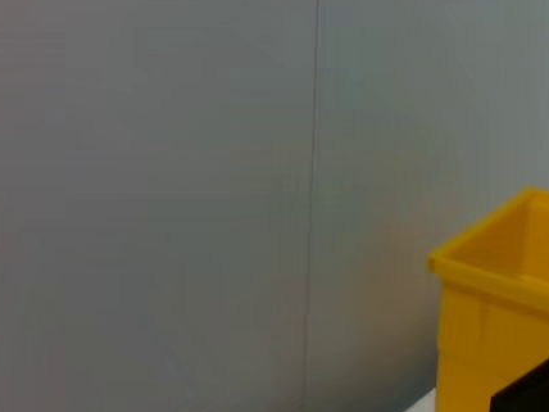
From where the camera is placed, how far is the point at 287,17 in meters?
0.371

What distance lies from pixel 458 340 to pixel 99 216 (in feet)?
0.681

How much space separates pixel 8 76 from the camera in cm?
28.7

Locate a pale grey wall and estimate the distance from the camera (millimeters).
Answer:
(108, 161), 327 millimeters

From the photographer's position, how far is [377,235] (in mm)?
477

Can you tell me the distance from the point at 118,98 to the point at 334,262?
18.2 cm

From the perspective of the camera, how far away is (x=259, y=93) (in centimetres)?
37.3

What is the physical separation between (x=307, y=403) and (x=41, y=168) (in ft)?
0.790

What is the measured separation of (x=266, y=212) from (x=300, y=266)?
0.047 meters

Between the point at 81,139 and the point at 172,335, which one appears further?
the point at 172,335

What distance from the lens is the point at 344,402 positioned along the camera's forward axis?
0.502 metres

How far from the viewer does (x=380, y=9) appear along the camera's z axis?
416mm

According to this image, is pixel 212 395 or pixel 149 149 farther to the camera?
pixel 212 395

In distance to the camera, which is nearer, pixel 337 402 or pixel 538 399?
pixel 538 399

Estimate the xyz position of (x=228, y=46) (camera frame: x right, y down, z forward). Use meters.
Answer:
(-0.020, -0.071, 0.352)

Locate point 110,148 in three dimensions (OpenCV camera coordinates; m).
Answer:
(-0.067, -0.024, 0.326)

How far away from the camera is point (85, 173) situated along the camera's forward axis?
32.1 cm

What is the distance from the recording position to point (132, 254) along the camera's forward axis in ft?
1.151
